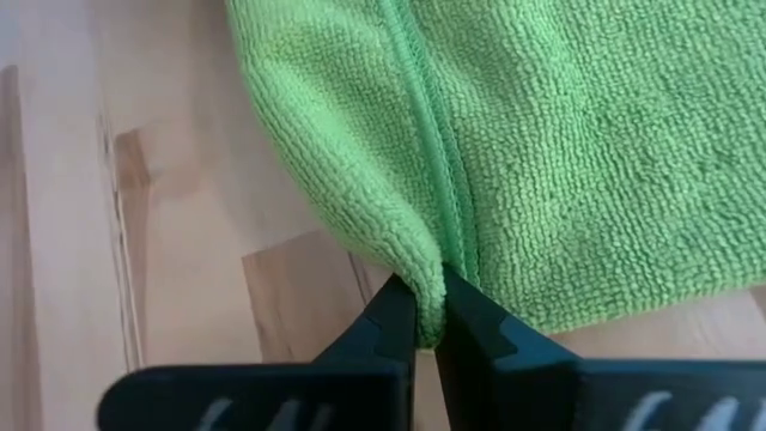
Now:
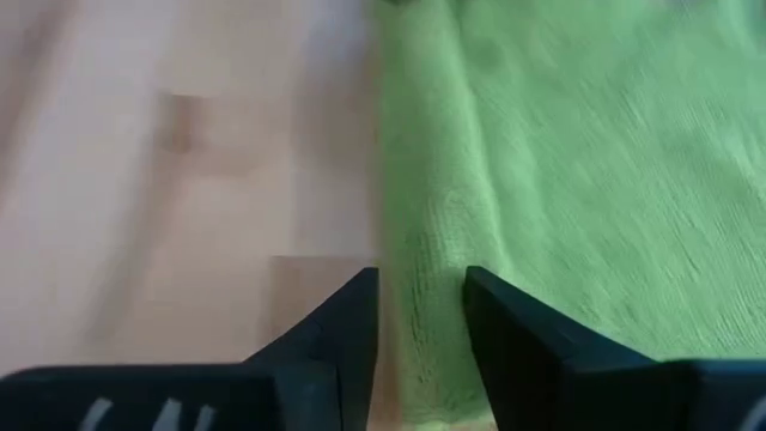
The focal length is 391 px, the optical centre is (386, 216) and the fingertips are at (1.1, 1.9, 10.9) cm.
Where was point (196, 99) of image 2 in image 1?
[135, 132]
